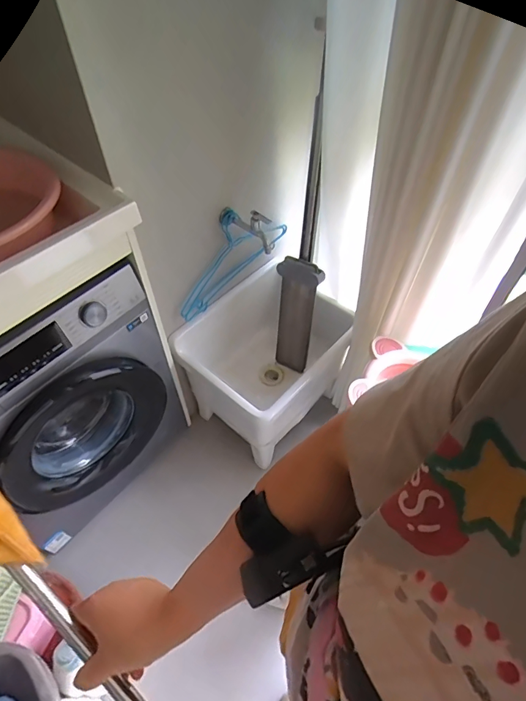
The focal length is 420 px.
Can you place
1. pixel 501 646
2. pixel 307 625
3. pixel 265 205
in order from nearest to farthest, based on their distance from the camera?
1. pixel 501 646
2. pixel 307 625
3. pixel 265 205

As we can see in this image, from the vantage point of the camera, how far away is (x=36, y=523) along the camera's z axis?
1.26 meters

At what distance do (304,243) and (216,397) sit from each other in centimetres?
55.0

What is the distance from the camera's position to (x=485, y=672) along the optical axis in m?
0.17

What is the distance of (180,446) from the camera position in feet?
4.81

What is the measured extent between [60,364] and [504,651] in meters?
0.94

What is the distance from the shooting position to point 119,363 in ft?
3.52

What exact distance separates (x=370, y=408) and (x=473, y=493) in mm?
123

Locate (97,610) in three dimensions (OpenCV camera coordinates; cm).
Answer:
(-16.3, 25.6, 41.4)

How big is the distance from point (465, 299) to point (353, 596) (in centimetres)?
114.8

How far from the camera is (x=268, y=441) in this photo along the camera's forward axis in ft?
4.50

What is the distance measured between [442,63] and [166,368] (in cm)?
96.0

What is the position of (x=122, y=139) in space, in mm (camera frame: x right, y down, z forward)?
(-362, -543, 1080)

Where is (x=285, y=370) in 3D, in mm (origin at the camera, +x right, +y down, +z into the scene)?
(80, 73, 1501)

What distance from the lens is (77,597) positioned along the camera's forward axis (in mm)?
1229

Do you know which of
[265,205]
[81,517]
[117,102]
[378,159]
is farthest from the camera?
[265,205]

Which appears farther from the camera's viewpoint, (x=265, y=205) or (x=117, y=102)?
(x=265, y=205)

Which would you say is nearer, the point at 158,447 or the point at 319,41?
the point at 319,41

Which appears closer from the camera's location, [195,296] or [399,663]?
[399,663]

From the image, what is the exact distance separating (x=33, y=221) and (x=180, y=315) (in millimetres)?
450

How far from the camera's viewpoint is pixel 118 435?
1.15 meters

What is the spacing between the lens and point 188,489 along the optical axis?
4.709 feet

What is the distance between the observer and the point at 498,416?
186 mm
